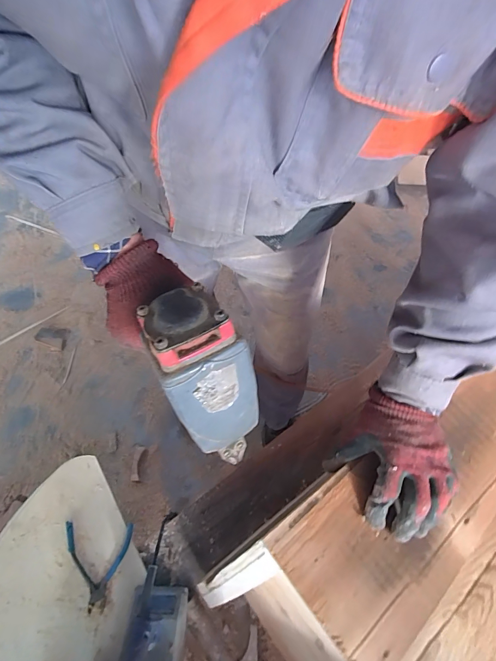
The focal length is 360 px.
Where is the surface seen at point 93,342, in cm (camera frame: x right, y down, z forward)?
(-57.3, 4.5, 132.5)

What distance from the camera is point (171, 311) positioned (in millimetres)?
276

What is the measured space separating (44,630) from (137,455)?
0.627 m

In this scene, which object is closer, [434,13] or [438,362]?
[434,13]

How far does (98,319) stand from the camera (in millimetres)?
1387

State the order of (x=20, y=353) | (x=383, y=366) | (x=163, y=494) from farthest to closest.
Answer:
(x=20, y=353), (x=163, y=494), (x=383, y=366)

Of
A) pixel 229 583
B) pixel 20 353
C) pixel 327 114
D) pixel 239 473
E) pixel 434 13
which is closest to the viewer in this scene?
pixel 434 13

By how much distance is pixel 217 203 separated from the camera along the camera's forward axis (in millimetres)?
287

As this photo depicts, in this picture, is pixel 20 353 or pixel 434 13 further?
pixel 20 353

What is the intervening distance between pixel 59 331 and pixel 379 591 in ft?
4.228

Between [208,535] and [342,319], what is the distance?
40.11 inches

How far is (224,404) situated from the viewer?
11.77 inches

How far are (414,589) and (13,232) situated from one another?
1.777 meters

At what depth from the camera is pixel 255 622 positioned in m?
0.977

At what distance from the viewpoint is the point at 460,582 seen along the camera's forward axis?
389mm

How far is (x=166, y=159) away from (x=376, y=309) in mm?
1340

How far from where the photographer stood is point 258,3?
0.459 feet

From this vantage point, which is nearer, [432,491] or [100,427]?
[432,491]

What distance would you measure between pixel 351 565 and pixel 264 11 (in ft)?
1.521

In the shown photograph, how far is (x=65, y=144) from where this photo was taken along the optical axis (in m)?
0.308

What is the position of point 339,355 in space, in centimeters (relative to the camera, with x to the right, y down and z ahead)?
(34.8, 9.4, 135.5)

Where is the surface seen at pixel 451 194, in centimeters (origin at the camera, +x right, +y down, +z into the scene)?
(17.0, -11.5, 30.0)

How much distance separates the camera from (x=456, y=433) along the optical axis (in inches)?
18.45
